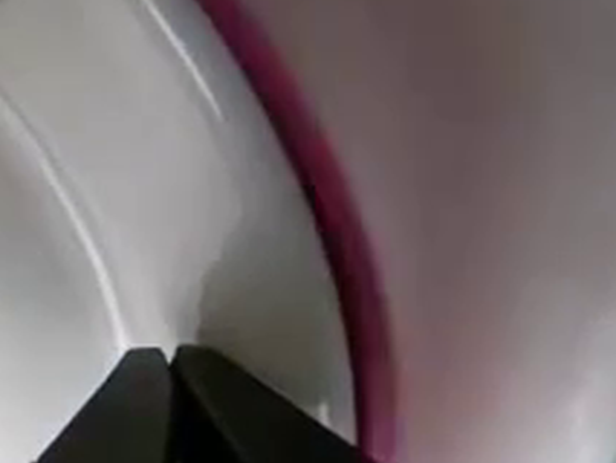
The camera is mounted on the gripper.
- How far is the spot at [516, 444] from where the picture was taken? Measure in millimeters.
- 134 millimeters
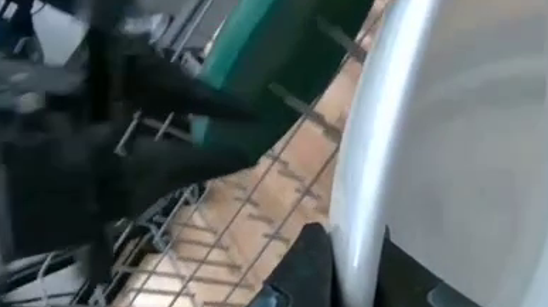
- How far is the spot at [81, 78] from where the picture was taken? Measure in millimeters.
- 210 millimeters
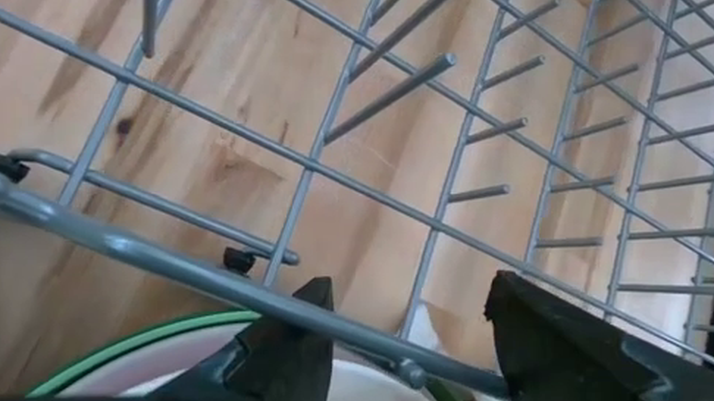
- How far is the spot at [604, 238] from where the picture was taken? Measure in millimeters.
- 305 millimeters
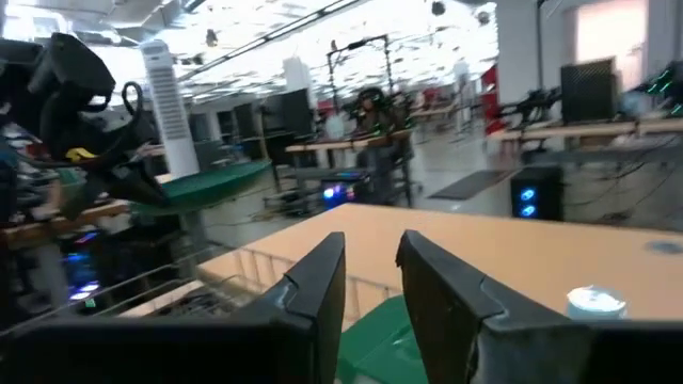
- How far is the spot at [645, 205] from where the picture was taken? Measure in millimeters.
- 2698 millimeters
